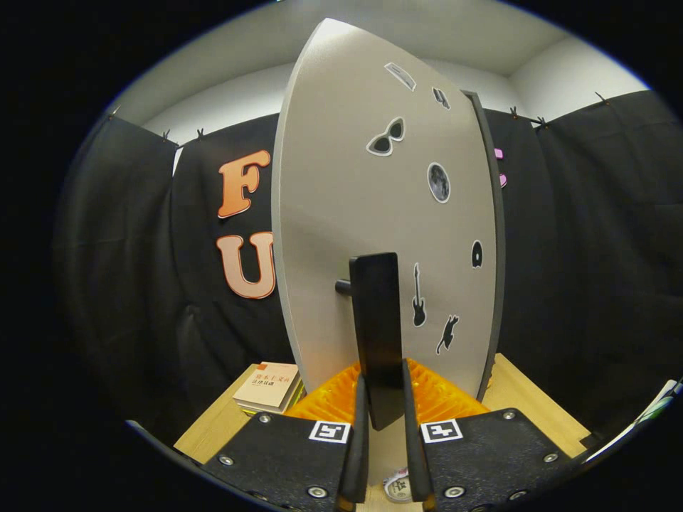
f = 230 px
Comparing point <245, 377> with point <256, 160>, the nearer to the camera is point <245, 377>.
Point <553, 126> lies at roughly 56.9 centimeters from the camera.
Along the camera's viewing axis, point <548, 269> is 66.4 centimeters out.
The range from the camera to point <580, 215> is 55.0 centimeters.
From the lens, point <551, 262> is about 66.0 centimeters away.
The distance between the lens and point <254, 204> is 81.8 centimeters.
